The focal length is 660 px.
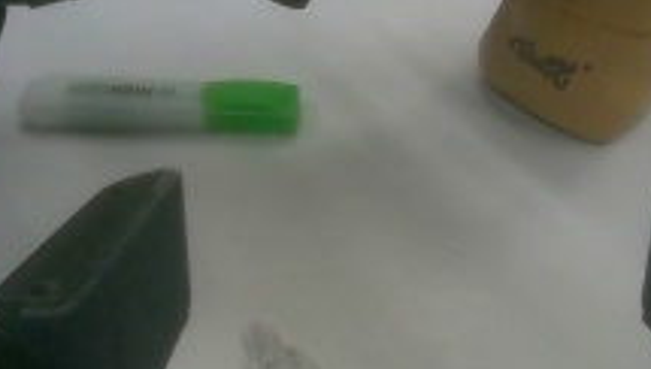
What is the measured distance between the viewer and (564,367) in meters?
0.211

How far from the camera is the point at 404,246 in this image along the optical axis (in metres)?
0.245

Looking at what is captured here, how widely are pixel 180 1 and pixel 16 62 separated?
0.089 m

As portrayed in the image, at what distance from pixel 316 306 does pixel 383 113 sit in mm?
105

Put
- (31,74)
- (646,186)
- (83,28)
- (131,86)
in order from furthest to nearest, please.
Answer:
(83,28) → (31,74) → (131,86) → (646,186)

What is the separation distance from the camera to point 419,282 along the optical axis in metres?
0.235

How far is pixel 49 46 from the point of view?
332mm

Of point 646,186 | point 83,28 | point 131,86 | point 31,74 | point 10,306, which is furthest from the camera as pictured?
point 83,28

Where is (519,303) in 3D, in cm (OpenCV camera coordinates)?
(6.8, 4.2, 22.8)

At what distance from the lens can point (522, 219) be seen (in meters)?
0.254

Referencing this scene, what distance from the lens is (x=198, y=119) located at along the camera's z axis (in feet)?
0.928

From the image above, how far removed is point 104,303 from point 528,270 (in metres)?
0.193

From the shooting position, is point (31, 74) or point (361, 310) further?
point (31, 74)

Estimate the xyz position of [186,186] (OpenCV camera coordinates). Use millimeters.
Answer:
(-56, 0, 269)

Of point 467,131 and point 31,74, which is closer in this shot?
point 467,131

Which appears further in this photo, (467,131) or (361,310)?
(467,131)

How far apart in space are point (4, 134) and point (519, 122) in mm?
225

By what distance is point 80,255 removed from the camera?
2.96 inches

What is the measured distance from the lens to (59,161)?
0.277 meters

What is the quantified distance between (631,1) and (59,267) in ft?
0.732

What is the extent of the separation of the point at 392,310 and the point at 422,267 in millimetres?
21

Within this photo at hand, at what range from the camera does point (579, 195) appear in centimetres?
26.2

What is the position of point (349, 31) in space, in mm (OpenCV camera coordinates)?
(13, -80, 342)
